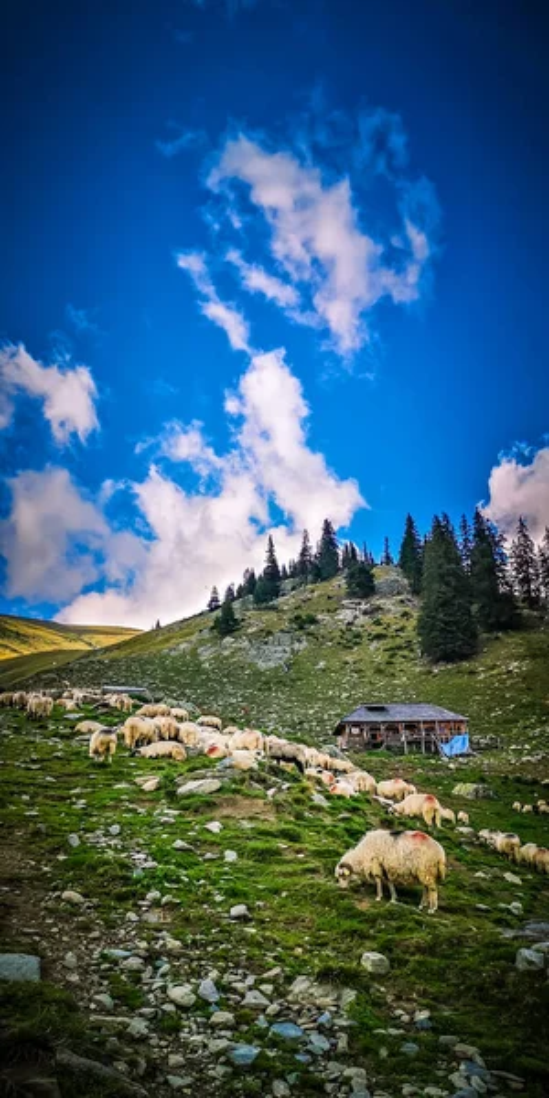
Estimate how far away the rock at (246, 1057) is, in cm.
528.1
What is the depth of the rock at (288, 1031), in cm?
584.0
